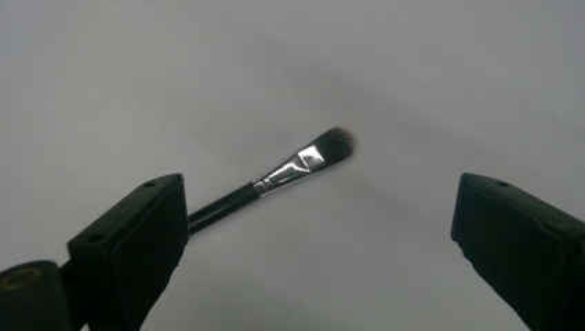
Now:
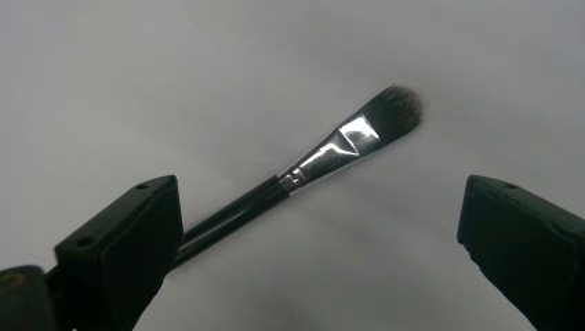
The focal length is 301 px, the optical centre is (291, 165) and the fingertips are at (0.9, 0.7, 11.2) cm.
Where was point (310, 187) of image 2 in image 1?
[276, 191]
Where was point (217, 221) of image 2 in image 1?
[201, 215]
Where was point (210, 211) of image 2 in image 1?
[196, 207]
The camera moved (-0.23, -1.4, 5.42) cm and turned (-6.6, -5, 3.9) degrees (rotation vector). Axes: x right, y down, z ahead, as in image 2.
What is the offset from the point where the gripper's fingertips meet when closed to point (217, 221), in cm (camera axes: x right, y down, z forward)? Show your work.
In image 1: (201, 215)
Lens distortion: small
Without the rotation = (201, 215) rotated by (6.6, 5, -3.9) degrees = (232, 184)
Shift in y = 184 - 221 = -37 px
Pixels from centre = 184 - 165 = 19 px
Depth = (focal length * move down - pixels from centre * move ahead) / shift = (301 * (-1.4) - 19 * 5.42) / (-37) = (-421.4 - 102.98) / (-37) = -524.38 / (-37) = 14.2 cm
Right of the camera = (x - centre x) * depth / focal length = (217 - 291) * 14.2 / 301 = -3.5 cm
Down from the camera = (y - centre y) * depth / focal length = (221 - 165) * 14.2 / 301 = 2.6 cm
From the fingertips = (right, down, depth) - fingertips = (-3.5, 2.6, 14.2) - (0.9, 0.7, 11.2) = (-4.4, 1.9, 3.0) cm
If I closed now, would that point be between the fingertips? no
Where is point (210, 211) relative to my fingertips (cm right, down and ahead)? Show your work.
In image 1: (196, 207)
Lens distortion: small
Without the rotation = (196, 207) rotated by (6.6, 5, -3.9) degrees = (227, 177)
Shift in y = 177 - 211 = -34 px
Pixels from centre = 177 - 165 = 12 px
Depth = (focal length * move down - pixels from centre * move ahead) / shift = (301 * (-1.4) - 12 * 5.42) / (-34) = (-421.4 - 65.04) / (-34) = -486.44 / (-34) = 14.3 cm
Right of the camera = (x - centre x) * depth / focal length = (210 - 291) * 14.3 / 301 = -3.8 cm
Down from the camera = (y - centre y) * depth / focal length = (211 - 165) * 14.3 / 301 = 2.2 cm
From the fingertips = (right, down, depth) - fingertips = (-3.8, 2.2, 14.3) - (0.9, 0.7, 11.2) = (-4.7, 1.5, 3.1) cm
If I closed now, would that point be between the fingertips? no
